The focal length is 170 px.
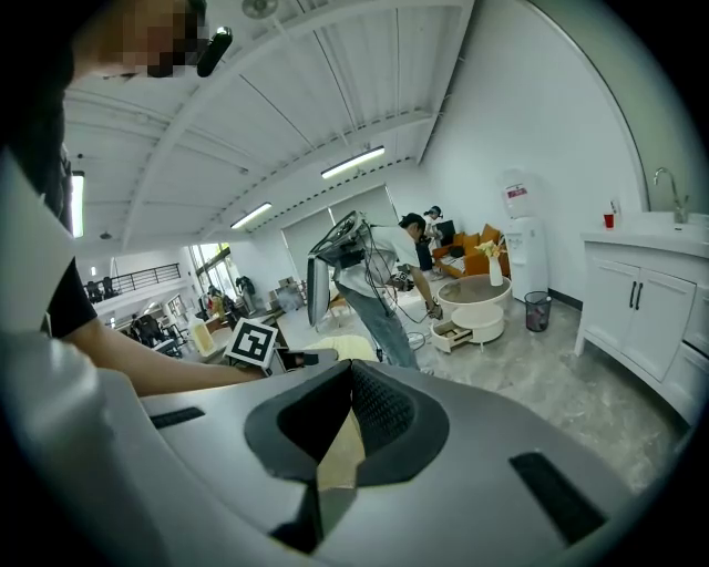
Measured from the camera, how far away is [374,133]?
205.6 cm

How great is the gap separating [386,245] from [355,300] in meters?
0.384

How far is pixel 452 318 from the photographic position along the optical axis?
4.324 feet

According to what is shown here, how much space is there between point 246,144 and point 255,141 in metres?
0.125

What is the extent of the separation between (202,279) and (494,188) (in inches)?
332.85

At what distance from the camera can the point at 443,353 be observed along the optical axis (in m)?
1.229

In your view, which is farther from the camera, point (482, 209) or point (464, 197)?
point (464, 197)

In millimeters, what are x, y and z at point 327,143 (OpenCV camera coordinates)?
(-453, -2206, 2216)

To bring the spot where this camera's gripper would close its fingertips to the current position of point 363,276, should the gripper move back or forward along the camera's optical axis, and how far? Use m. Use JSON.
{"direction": "forward", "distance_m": 0.846}

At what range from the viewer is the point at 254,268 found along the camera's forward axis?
191.19 inches

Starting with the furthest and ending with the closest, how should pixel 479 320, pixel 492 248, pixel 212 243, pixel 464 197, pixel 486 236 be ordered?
1. pixel 212 243
2. pixel 464 197
3. pixel 486 236
4. pixel 479 320
5. pixel 492 248

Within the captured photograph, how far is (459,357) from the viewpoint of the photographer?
112.1 centimetres

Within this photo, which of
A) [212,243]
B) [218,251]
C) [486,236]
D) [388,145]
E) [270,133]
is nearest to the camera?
[270,133]

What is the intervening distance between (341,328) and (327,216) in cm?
310.4

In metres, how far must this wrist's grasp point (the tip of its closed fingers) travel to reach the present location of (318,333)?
2.632

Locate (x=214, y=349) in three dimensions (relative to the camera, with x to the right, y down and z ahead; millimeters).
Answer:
(-870, 419, 810)

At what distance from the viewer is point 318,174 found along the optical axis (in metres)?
3.186

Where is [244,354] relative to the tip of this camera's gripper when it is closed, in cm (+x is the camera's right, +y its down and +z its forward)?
(-15.2, 5.2, 9.5)

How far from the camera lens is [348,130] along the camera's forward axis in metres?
2.045

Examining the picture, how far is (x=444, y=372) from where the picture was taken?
105.0cm

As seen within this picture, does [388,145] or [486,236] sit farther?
[388,145]

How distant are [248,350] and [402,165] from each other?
4.676 meters

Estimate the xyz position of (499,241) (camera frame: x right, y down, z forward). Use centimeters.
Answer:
(188.1, -51.8, 178.0)

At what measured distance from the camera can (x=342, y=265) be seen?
906 mm

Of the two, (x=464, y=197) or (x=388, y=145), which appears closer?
(x=464, y=197)

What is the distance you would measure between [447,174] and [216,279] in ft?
23.685

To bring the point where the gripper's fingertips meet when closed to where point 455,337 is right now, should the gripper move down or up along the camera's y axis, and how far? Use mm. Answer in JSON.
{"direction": "down", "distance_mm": 373}
